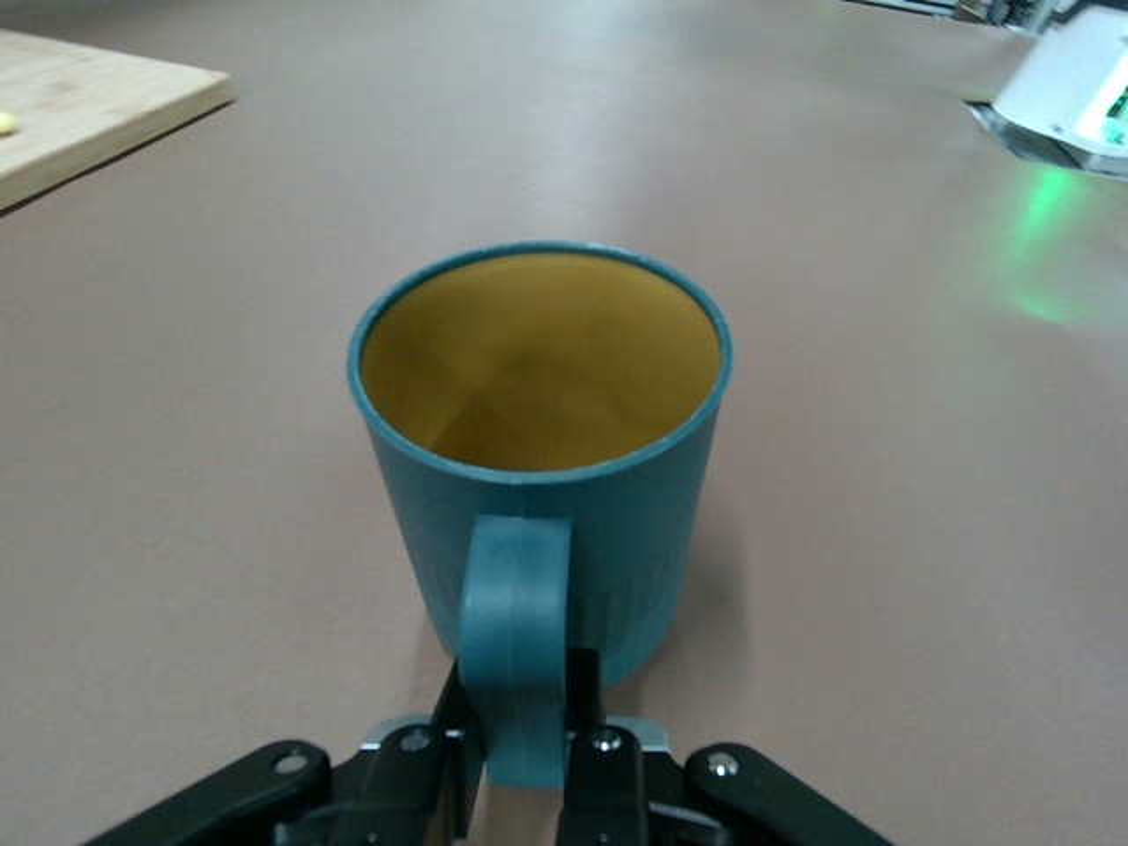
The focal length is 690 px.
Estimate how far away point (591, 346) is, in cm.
18.8
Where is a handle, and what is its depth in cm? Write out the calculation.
Position in the image: (515, 589)
Edges: (458, 650), (564, 652)
Span in pixels = √((564 - 458)² + (652 - 650)²) = 106 px
Real span ≈ 1.8 cm
Distance = focal length × real span / span in pixels = 690 × 1.8 / 106 = 11.7 cm
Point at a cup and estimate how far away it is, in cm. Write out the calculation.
Position in the image: (538, 383)
Edges: (500, 246), (642, 661)
Span in pixels = √((642 - 500)² + (661 - 246)²) = 439 px
Real span ≈ 11.5 cm
Distance = focal length × real span / span in pixels = 690 × 11.5 / 439 = 18.1 cm
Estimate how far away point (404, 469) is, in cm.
13.4
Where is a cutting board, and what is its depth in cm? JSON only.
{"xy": [89, 104], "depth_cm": 41.8}
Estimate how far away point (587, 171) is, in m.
0.476
